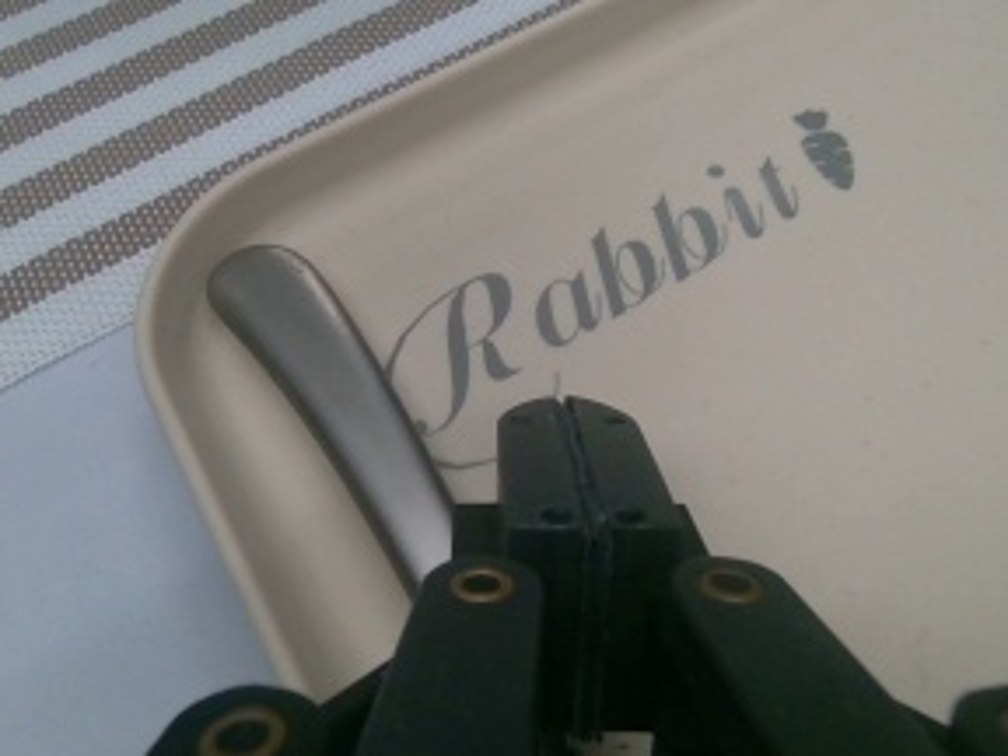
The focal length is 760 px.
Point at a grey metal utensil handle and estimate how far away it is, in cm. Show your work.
Position in the image: (274, 302)
Endpoints: (314, 428), (383, 381)
Span in pixels = √((383 − 314)² + (428 − 381)²) = 83 px
Real span ≈ 1.3 cm
Distance from the camera = focal length × real span / span in pixels = 760 × 1.3 / 83 = 11.9 cm
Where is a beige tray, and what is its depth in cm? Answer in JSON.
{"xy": [918, 383], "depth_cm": 11.9}
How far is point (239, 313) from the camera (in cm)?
12.9
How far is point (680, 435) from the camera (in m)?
0.118
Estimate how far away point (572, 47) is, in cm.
15.1
